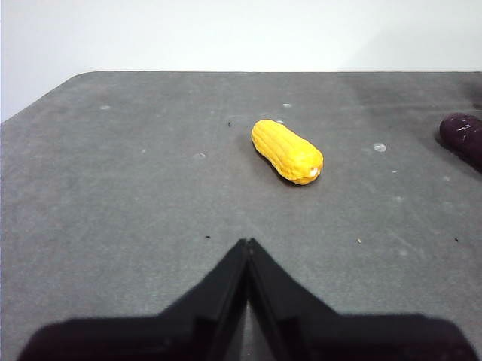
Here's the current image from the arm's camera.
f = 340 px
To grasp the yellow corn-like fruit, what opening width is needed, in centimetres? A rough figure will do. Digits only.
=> 5
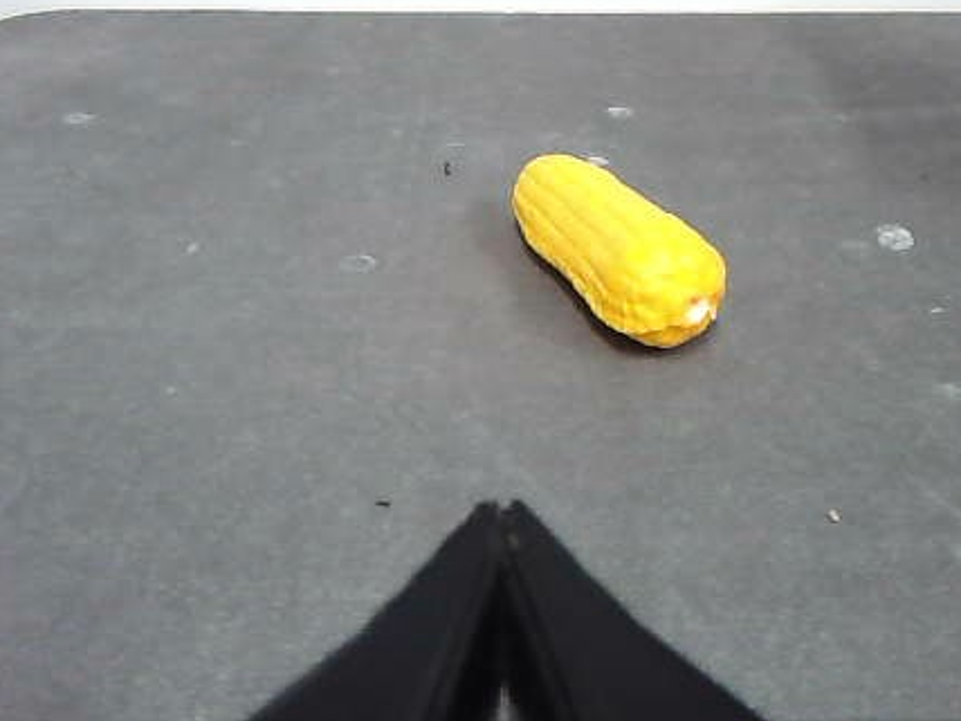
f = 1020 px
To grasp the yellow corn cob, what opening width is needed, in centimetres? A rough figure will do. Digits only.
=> 5
